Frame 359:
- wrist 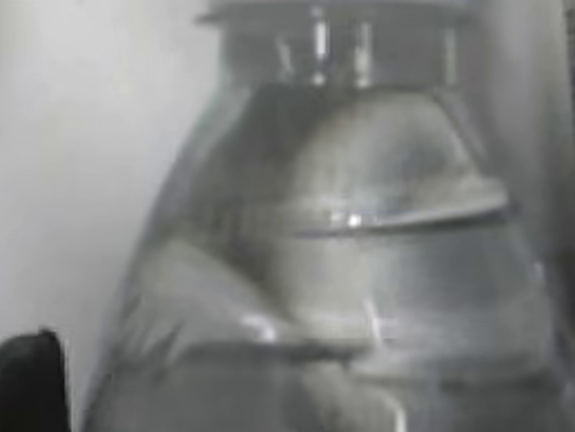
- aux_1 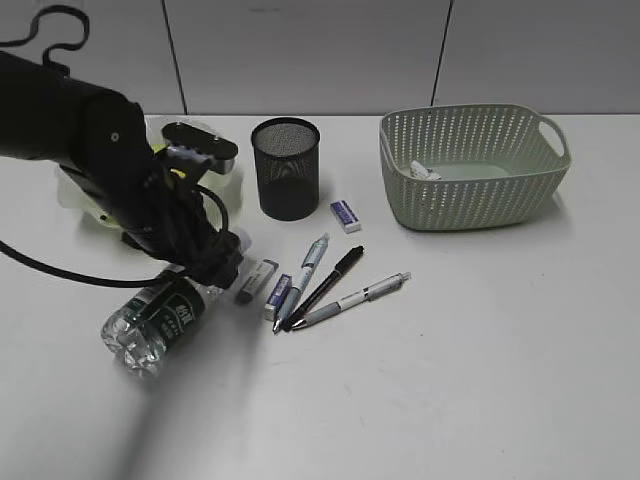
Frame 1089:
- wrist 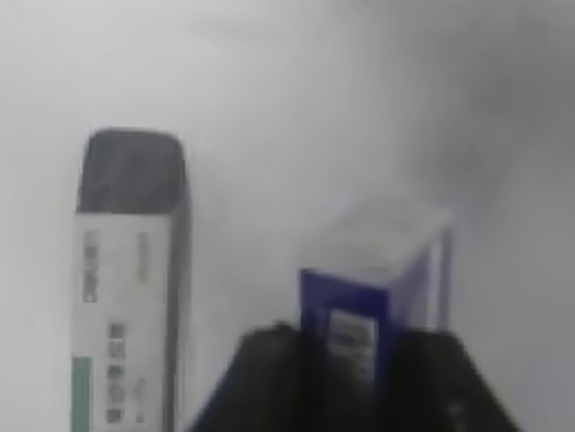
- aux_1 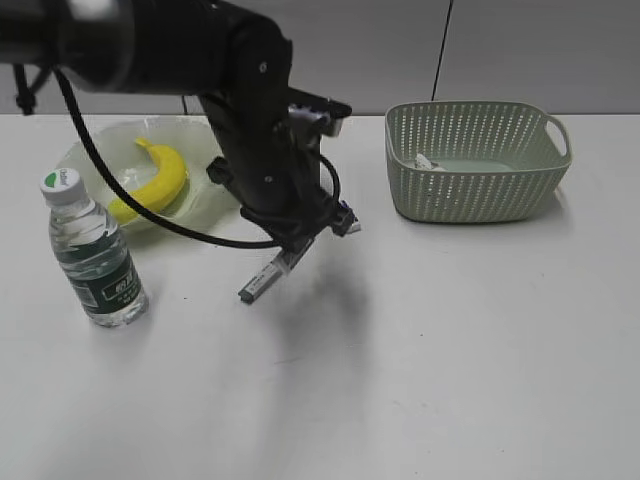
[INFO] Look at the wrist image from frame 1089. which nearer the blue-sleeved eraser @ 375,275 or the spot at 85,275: The blue-sleeved eraser @ 375,275.
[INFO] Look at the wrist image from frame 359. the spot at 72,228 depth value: 16.2 centimeters.
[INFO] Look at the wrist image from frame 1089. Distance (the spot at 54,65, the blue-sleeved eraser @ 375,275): 9.4 centimeters.
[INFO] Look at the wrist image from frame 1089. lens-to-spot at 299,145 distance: 18.8 centimeters.
